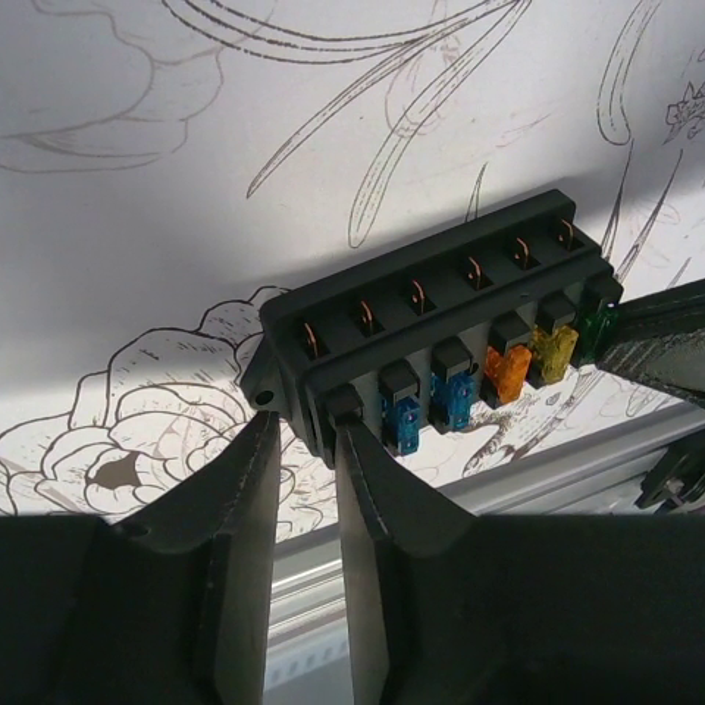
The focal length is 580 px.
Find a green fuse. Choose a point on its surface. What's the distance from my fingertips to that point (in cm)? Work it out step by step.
Where the fingertips would meet: pixel (287, 424), depth ≈ 15.0 cm
Green fuse: pixel (597, 326), depth ≈ 15.5 cm
Ahead = object depth − fingertip depth = 15.5 − 15.0 = 0.5 cm
Right of the fingertips ≈ 8.3 cm
Down from the fingertips ≈ -2.5 cm
Total distance = √(ahead² + right² + down²) = √(0.5² + 8.3² + (-2.5)²) = 8.7 cm
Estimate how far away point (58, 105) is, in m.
0.10
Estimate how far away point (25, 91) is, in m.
0.09
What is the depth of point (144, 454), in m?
0.17
